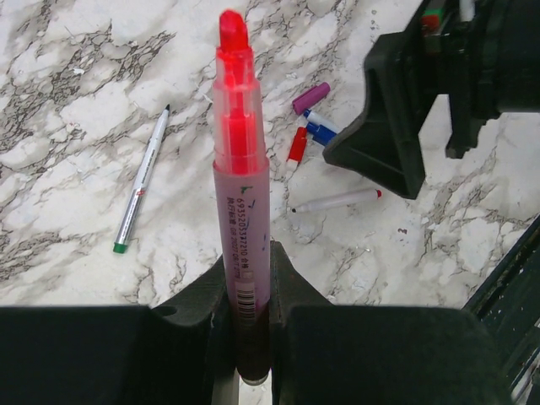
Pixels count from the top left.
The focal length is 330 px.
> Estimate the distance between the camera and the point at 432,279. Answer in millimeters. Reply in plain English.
Depth: 312 mm.
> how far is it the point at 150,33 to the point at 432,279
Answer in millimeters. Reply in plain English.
Looks like 352 mm.
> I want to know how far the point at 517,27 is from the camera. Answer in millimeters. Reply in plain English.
I'd estimate 153 mm.
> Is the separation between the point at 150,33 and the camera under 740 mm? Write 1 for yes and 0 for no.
1
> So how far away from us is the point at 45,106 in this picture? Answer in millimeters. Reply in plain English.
Around 281 mm.
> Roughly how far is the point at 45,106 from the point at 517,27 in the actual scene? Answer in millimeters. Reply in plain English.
Estimated: 335 mm.
